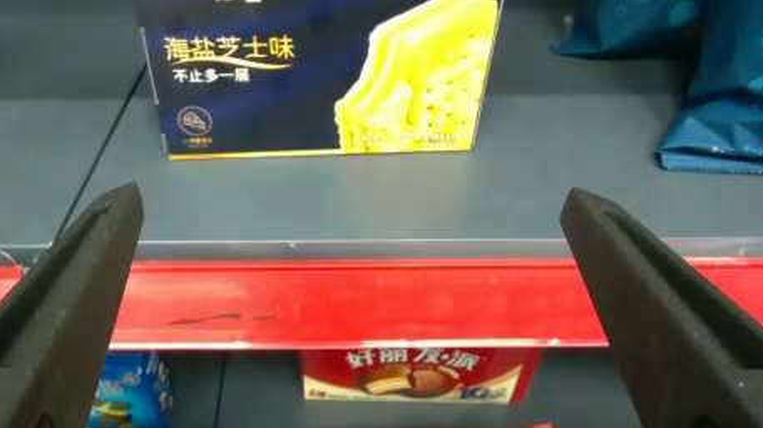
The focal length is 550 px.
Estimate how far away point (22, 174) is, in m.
0.28
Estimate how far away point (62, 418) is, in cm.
8.0
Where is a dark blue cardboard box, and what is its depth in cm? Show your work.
Pixel: (317, 22)
Endpoints: (145, 43), (496, 33)
Size in the image = sqrt((496 - 145)**2 + (43 - 33)**2) = 351 px
True size ~ 17.5 cm
Depth = focal length * true size / size in the image = 550 * 17.5 / 351 = 27.4 cm
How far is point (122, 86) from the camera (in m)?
0.36
